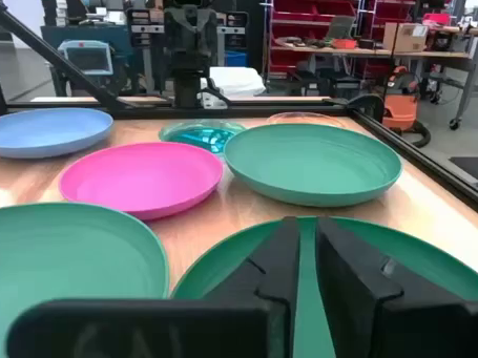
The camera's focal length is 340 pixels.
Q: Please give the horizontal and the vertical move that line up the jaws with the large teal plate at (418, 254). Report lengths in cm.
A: right 12.4 and down 12.5
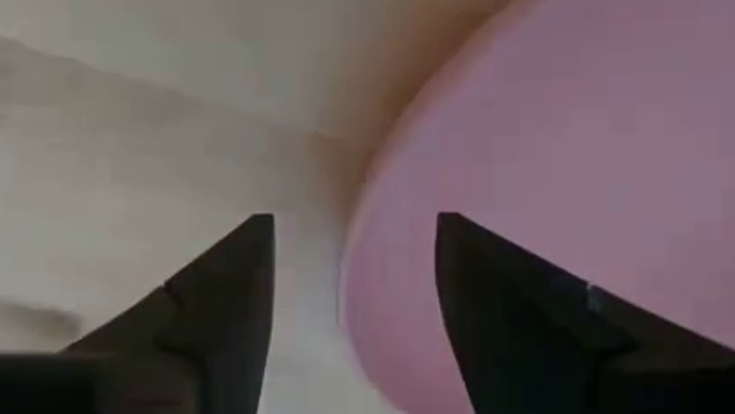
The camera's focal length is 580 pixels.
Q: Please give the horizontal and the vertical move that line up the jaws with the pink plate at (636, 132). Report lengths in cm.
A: right 8.5 and up 0.0
